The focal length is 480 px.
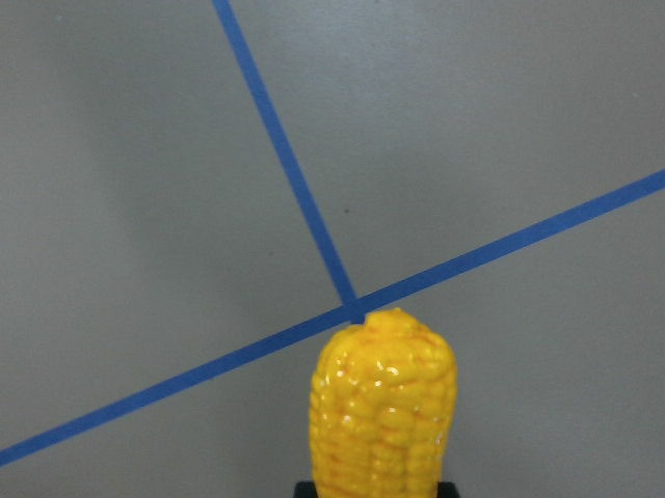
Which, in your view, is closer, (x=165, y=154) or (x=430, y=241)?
(x=430, y=241)

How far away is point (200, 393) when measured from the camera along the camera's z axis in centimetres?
35.3

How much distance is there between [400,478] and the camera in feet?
0.478

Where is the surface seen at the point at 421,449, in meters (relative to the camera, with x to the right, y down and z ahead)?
(0.027, 0.062, 0.146)

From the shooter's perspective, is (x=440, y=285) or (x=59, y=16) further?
(x=59, y=16)

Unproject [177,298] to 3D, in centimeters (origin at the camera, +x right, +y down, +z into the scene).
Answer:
(-11.6, 3.8, 35.7)

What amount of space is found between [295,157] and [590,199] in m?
0.199

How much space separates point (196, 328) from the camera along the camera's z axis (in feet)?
1.161

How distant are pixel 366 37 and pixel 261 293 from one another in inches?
7.70

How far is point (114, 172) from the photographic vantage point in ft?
1.202

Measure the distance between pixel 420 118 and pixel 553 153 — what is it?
0.295 feet

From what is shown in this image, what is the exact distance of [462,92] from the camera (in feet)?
1.066

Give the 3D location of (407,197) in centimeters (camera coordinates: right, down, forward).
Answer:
(5.2, -3.4, 33.0)

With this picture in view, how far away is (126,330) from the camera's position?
36.3 centimetres

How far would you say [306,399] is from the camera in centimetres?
34.1

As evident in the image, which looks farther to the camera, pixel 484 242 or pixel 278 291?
pixel 278 291

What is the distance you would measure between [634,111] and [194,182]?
302 millimetres

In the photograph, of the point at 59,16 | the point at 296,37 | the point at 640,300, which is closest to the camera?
the point at 640,300

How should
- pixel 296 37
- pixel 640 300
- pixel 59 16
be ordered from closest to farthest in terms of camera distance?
pixel 640 300 < pixel 296 37 < pixel 59 16

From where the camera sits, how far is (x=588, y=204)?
31.1 cm

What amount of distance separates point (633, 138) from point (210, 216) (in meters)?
0.291

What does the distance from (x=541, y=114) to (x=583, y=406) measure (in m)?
0.193

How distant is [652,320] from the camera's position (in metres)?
0.305
